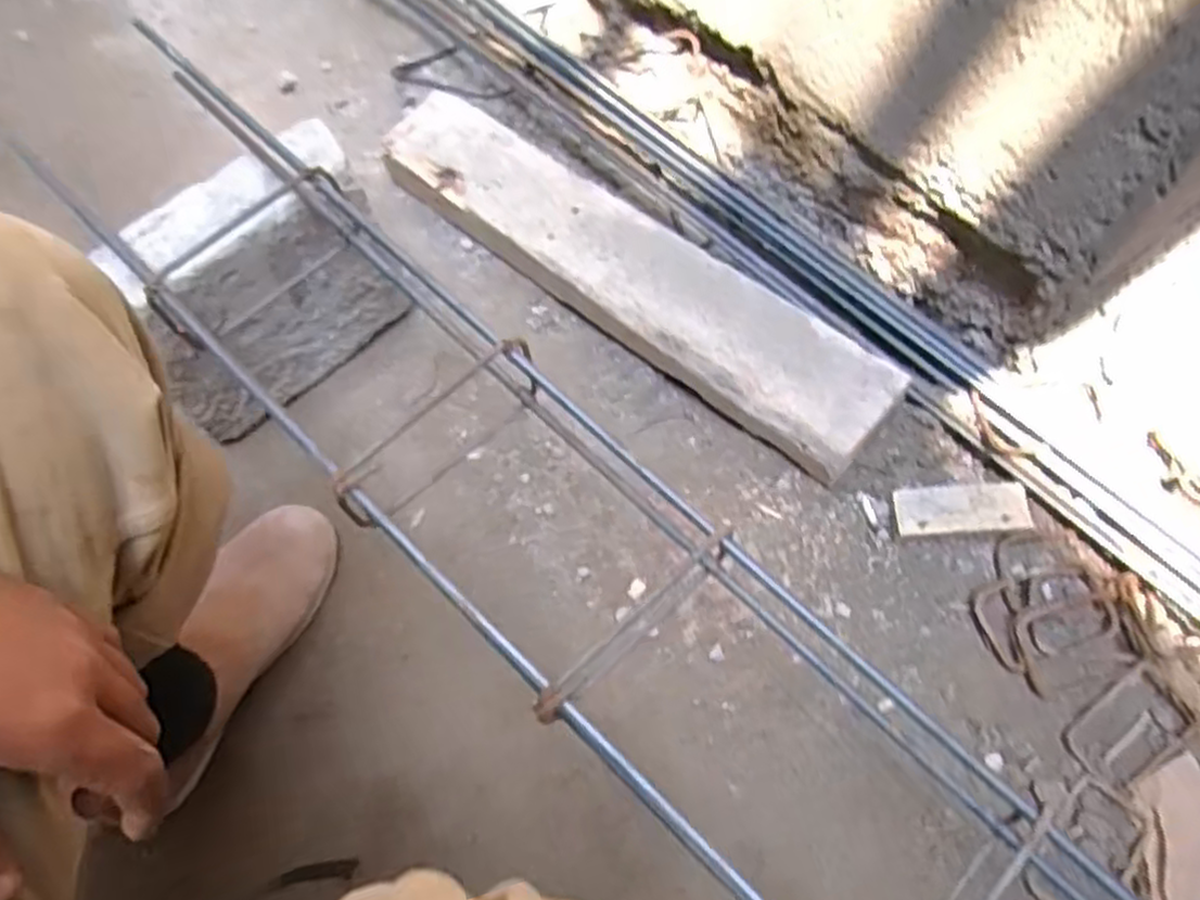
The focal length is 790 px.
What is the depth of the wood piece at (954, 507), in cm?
67.3
